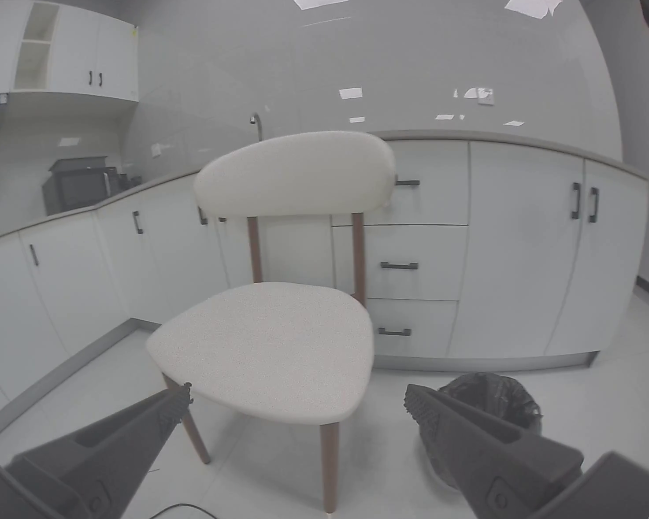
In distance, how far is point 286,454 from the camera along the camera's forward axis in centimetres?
49.1

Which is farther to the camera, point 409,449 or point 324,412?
point 409,449

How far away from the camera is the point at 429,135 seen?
1.650ft

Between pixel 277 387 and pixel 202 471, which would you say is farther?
pixel 202 471

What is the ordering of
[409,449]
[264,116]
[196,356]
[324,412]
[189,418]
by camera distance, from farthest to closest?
[264,116] → [409,449] → [189,418] → [196,356] → [324,412]

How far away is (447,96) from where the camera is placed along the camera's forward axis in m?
0.908

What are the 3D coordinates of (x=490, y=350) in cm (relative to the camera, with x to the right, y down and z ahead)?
(56.8, 28.8, 64.8)

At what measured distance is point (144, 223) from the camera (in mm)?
773

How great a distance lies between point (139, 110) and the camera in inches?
46.25

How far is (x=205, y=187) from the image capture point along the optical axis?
0.490 m

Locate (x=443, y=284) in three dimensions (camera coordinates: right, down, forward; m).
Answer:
(0.343, 0.066, 0.623)

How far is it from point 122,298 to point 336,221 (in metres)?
1.231

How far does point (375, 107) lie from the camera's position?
994mm

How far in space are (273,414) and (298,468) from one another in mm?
422

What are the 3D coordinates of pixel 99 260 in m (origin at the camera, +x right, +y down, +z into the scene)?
(-1.136, -0.023, 0.834)

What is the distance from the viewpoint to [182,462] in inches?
16.45

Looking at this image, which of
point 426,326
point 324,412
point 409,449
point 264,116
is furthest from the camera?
point 264,116

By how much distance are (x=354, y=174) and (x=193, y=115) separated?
1313 mm

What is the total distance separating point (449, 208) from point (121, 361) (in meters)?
1.471

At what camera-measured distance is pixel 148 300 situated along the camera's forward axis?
3.000 feet

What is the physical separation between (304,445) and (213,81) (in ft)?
5.804

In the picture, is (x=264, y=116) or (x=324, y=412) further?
(x=264, y=116)

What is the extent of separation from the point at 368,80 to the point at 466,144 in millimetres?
738
